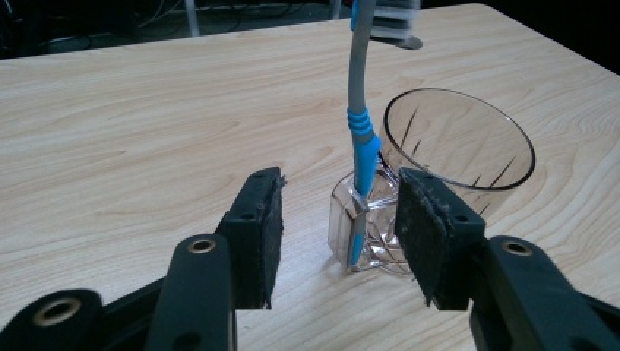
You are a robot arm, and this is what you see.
Input: Tell me: point x=554, y=173 or point x=59, y=220, which is nearer the camera?
(A) point x=554, y=173
(B) point x=59, y=220
Output: B
Input: I'd like to know the distance between point x=486, y=127 and point x=429, y=328.
(A) 28.0cm
(B) 12.8cm
Output: B
Input: Let me know the depth of point x=486, y=127.
(A) 12.7cm
(B) 27.7cm
(C) 18.8cm
(D) 8.6cm
Output: C
Input: is point x=214, y=135 further away than 65cm from cam
(A) No
(B) Yes
Output: A
Input: Depth order question: does point x=70, y=81 come after point x=429, y=328 going away from the camera?
(A) Yes
(B) No
Output: A
Input: Find the depth of point x=584, y=60.
(A) 47.0cm
(B) 26.5cm
Output: A
Input: Distance between point x=214, y=135 and point x=554, y=173 please
(A) 144.0cm
(B) 32.2cm
(C) 68.1cm
Output: B
